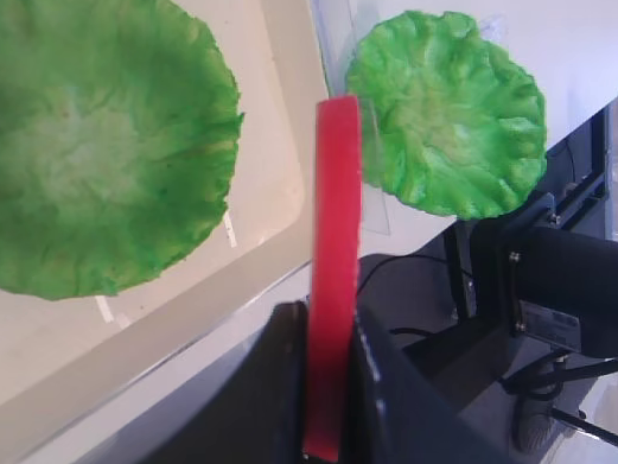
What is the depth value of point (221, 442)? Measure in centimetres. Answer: 7.2 cm
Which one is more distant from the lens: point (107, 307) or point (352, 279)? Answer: Point (107, 307)
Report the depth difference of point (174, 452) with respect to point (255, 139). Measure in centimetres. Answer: -21.4 cm
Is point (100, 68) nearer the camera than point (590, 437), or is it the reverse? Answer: Point (100, 68)
